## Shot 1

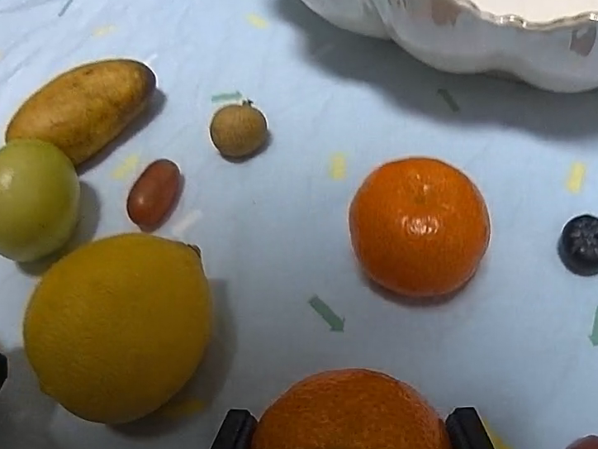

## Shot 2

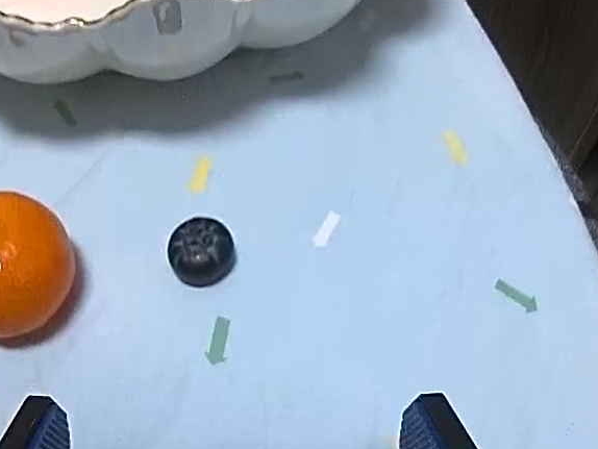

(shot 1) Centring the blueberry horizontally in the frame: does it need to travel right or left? left
